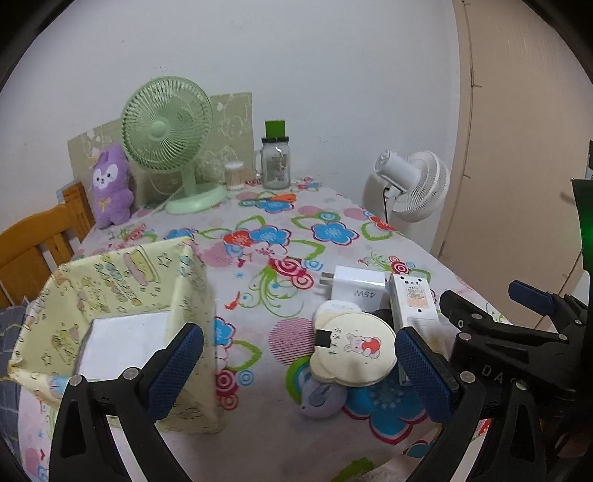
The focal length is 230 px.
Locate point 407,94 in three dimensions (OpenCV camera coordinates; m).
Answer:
(0.463, -0.631, 0.746)

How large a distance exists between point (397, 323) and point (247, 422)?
0.533 ft

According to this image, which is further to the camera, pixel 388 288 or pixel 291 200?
pixel 291 200

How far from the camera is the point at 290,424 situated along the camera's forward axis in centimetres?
14.1

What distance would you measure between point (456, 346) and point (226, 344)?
0.206 m

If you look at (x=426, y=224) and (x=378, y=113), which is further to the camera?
(x=426, y=224)

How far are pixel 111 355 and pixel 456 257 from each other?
148.2 cm

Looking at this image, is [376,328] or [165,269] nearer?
[376,328]

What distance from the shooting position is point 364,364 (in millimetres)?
158

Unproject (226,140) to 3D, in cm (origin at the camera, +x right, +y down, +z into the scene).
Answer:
(-20.7, -30.2, 61.8)

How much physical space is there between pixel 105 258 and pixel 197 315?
5.31 inches

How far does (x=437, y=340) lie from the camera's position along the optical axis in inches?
6.43

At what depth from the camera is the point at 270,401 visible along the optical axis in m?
0.160

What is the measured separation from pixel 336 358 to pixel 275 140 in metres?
0.521

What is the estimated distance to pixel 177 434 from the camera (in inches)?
4.76

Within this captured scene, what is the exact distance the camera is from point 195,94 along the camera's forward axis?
0.353 metres

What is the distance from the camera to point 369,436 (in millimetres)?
127

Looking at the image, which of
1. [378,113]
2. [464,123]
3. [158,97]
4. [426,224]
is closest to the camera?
[158,97]

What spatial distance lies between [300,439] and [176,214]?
1.703ft

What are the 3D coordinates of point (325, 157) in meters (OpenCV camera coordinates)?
(0.100, -0.296, 0.772)

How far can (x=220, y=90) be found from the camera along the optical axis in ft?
1.746

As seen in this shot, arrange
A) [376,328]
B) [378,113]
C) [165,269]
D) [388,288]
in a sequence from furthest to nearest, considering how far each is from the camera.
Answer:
[378,113], [388,288], [165,269], [376,328]

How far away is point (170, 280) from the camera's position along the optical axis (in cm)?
21.5
